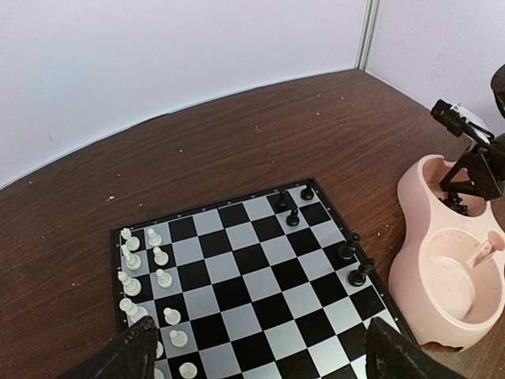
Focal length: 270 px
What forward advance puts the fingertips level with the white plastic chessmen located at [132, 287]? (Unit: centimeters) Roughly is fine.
In the gripper's forward direction, the gap from the tips to the white plastic chessmen located at [132, 287] measures 12 cm.
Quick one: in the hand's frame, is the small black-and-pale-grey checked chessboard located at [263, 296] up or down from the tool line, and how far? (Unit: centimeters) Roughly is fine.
The up/down move of the end effector in its own frame that lines it up with the small black-and-pale-grey checked chessboard located at [263, 296] is 11 cm down.
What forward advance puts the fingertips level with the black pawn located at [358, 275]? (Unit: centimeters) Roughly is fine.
In the gripper's forward direction, the gap from the tips to the black pawn located at [358, 275] measures 14 cm.
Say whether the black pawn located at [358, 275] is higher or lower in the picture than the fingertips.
The black pawn located at [358, 275] is higher in the picture.
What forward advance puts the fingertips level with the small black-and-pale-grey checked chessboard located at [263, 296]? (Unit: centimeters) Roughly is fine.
In the gripper's forward direction, the gap from the tips to the small black-and-pale-grey checked chessboard located at [263, 296] measures 13 cm.
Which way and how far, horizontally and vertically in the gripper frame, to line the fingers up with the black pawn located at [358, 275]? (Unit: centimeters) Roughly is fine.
The sideways and vertical offset from the gripper's axis to the black pawn located at [358, 275] is 10 cm to the right and 9 cm down.
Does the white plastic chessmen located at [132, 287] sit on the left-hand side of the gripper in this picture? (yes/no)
yes
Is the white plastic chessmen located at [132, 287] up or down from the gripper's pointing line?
In the gripper frame, pointing straight at the white plastic chessmen located at [132, 287] requires the gripper to move down.
